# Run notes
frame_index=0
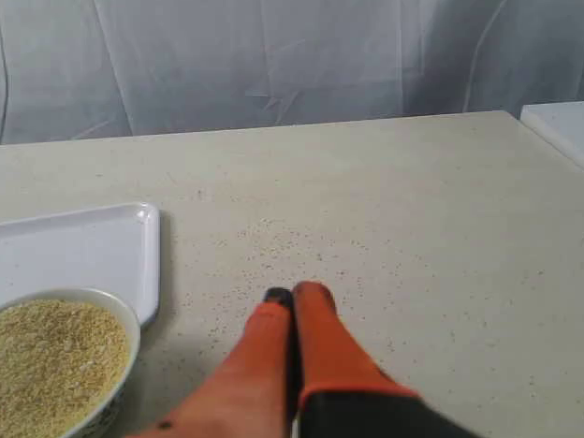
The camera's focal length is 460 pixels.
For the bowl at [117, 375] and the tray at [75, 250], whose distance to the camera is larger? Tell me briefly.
That would be the tray.
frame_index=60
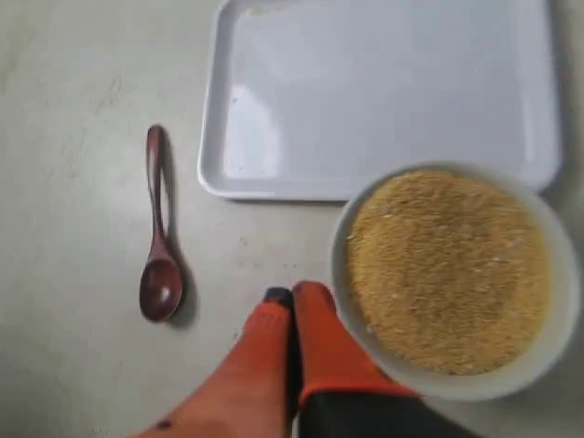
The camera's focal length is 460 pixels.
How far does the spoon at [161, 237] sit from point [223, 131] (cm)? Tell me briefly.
Straight line: 10.1 centimeters.
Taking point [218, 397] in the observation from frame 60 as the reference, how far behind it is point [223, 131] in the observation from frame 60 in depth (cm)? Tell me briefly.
31.0 centimeters.
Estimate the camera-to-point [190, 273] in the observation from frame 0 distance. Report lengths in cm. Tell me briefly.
About 41.1 centimeters.
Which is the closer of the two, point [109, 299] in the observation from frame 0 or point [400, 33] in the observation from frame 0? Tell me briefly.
Point [109, 299] in the observation from frame 0, it seems.
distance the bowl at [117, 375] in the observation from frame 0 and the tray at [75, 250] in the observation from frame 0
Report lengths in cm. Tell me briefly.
I'd say 21.5 centimeters.
